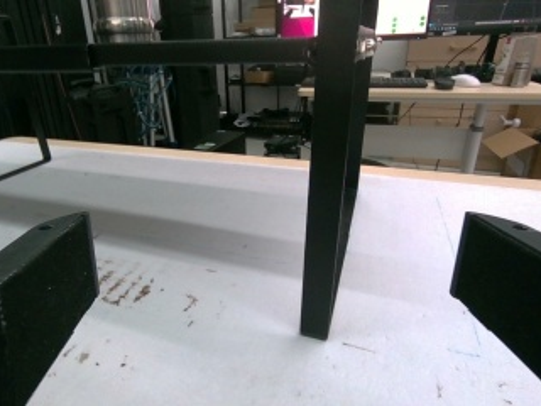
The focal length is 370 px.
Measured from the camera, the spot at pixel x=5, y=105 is 175.0 centimeters away.
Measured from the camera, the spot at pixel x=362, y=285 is 24.2 centimeters away.
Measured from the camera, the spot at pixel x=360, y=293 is 23.3 centimeters away.
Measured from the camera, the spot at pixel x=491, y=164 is 230.3 centimeters away.
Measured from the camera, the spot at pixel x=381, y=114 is 230.6 centimeters away.
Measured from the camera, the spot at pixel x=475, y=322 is 21.2 centimeters away.
